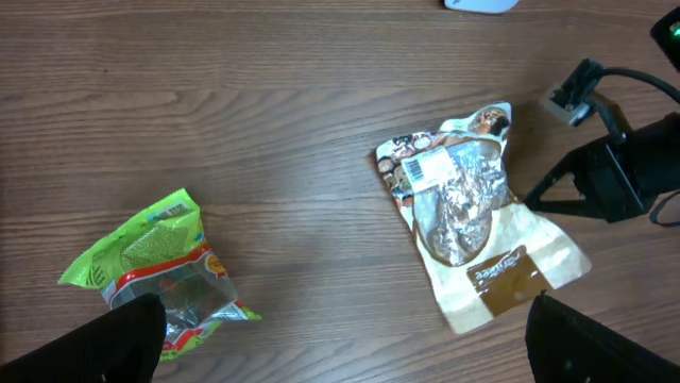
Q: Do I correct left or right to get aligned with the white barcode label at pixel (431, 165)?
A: Right, that's it.
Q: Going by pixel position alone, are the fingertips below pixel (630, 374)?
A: No.
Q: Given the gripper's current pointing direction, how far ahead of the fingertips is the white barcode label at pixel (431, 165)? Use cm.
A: Approximately 27.6cm.
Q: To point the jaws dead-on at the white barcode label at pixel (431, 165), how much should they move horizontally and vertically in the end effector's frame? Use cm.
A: The gripper should go 9.7cm to the right and 6.5cm down.
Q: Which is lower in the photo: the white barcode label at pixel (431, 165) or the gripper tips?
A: The gripper tips are lower in the photo.
